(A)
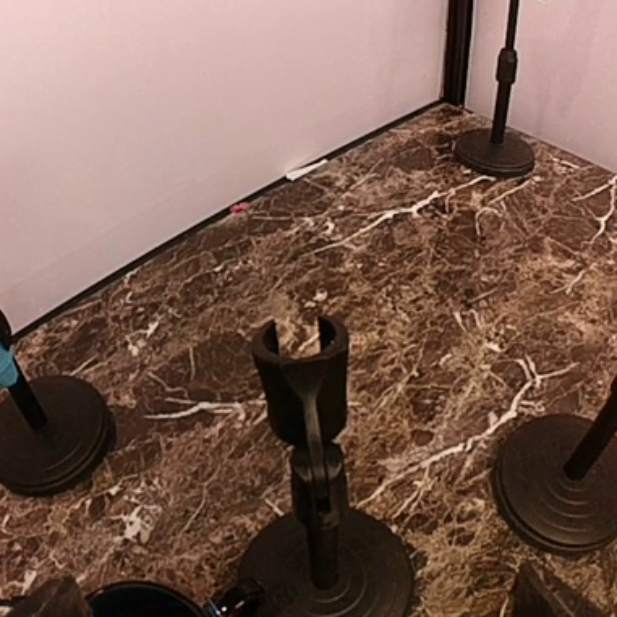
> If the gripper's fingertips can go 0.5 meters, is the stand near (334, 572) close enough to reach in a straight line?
Yes
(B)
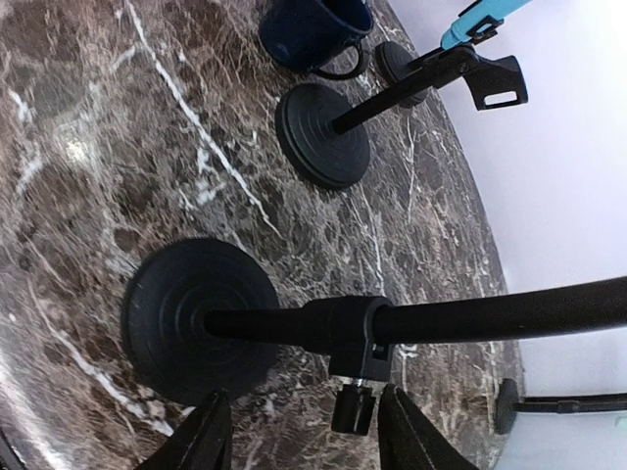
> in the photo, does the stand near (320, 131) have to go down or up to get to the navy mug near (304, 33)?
Up
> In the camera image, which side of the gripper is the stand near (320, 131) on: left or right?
Right
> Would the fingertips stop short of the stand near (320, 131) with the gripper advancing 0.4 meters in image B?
No
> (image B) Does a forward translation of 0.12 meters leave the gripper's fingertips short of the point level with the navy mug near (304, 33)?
Yes
